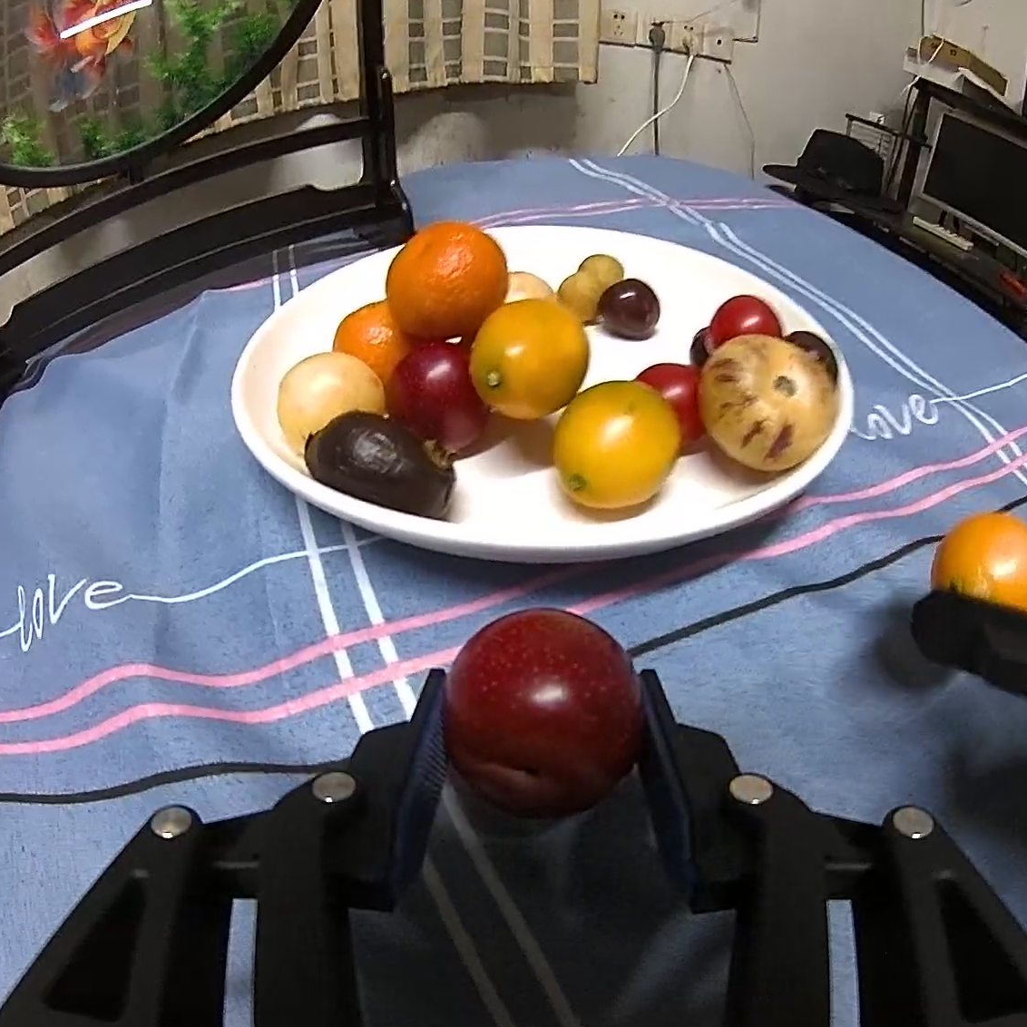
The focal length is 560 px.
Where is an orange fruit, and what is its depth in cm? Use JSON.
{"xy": [992, 562], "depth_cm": 10.0}
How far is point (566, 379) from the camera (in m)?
0.160
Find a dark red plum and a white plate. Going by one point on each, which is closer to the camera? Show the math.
Dark red plum: pixel (543, 708), depth ≈ 9.3 cm
White plate: pixel (541, 537), depth ≈ 13.4 cm
Compare the depths: 9.3 < 13.4
Answer: dark red plum
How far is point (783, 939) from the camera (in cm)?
4.7
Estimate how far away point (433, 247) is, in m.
0.166
